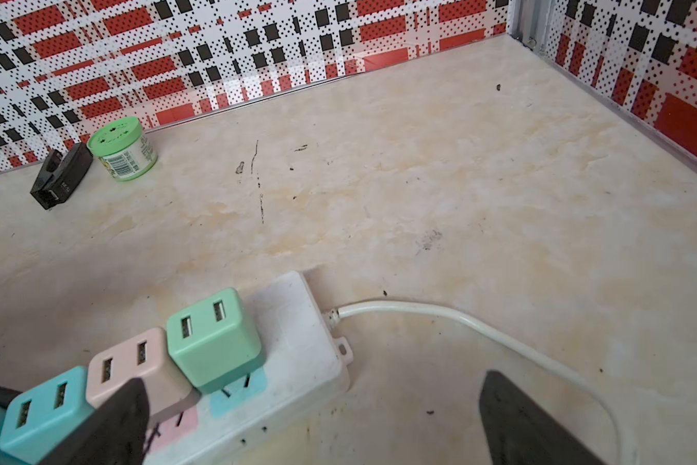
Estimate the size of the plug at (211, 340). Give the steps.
Real span ≈ 4.8 cm
Opposite edges: (194, 304), (232, 381)
Span in the image = √((232 - 194)² + (381 - 304)²) = 86 px
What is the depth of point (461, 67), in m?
0.447
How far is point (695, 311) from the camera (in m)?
0.197
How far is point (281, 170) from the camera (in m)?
0.387
